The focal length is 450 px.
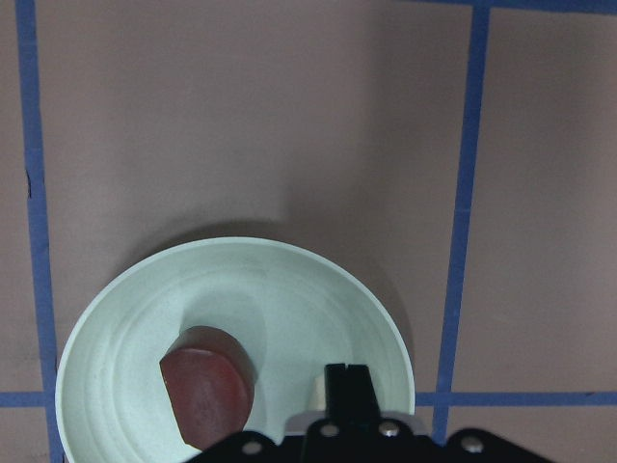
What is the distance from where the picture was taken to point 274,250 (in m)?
0.239

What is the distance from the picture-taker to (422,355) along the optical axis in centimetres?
27.8

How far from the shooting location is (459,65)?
0.811 feet

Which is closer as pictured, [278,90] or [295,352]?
[278,90]

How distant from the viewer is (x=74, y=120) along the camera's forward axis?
0.240m

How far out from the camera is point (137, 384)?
0.267m

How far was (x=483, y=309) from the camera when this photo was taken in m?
0.275

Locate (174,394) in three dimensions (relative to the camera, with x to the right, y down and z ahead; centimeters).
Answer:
(-7.2, 8.5, 23.1)

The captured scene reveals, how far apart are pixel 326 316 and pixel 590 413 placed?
192 millimetres

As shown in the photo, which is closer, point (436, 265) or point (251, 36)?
point (251, 36)

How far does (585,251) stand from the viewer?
27.2cm

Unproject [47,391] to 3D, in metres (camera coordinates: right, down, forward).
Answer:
(-0.160, 0.097, 0.268)

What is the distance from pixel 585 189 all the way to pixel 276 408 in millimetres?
229

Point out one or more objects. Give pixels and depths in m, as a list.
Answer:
- brown bun [207,385]: 0.231 m
- plate [288,279]: 0.259 m

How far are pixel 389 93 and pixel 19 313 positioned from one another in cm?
24.7

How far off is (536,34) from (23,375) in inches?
14.02

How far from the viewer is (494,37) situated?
9.67 inches

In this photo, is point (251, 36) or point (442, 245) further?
point (442, 245)
